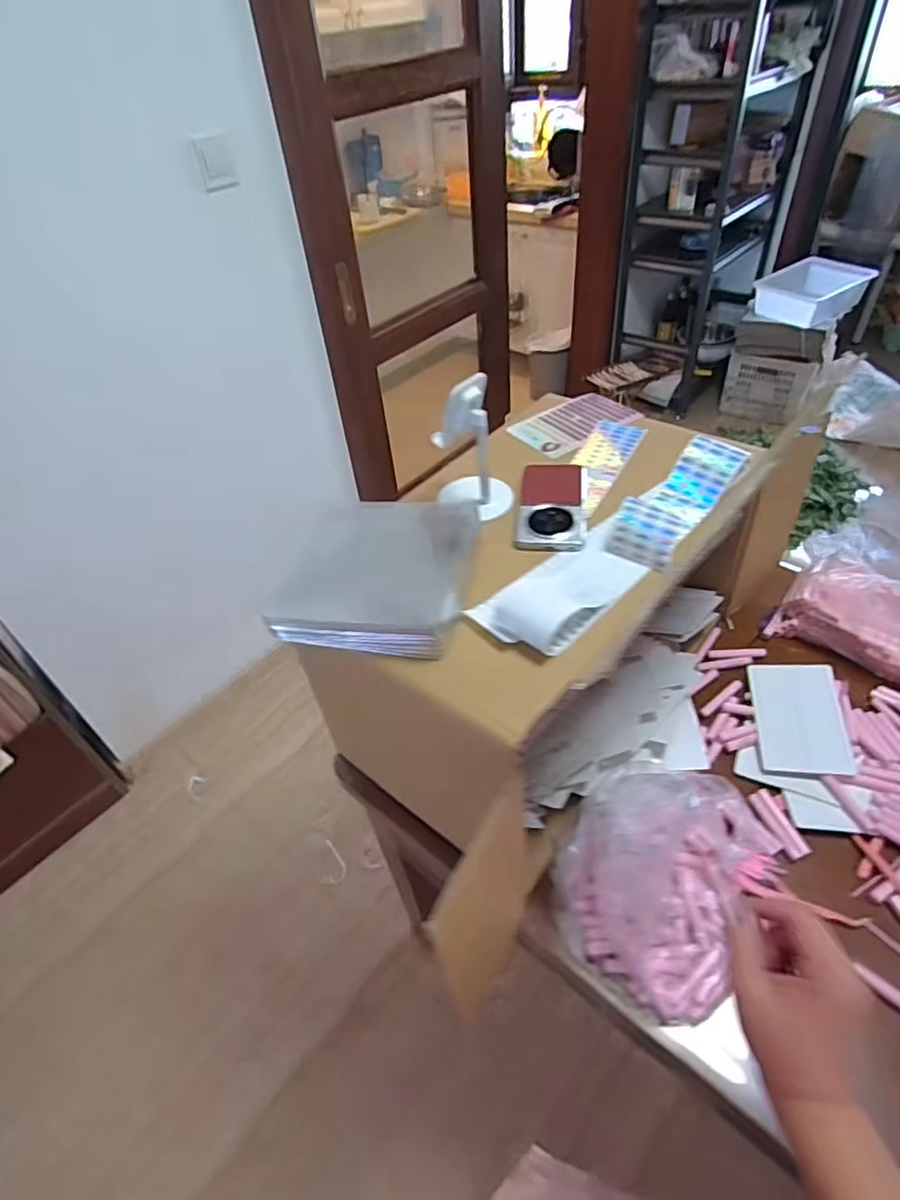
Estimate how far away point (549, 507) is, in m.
0.738
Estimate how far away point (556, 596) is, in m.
0.619
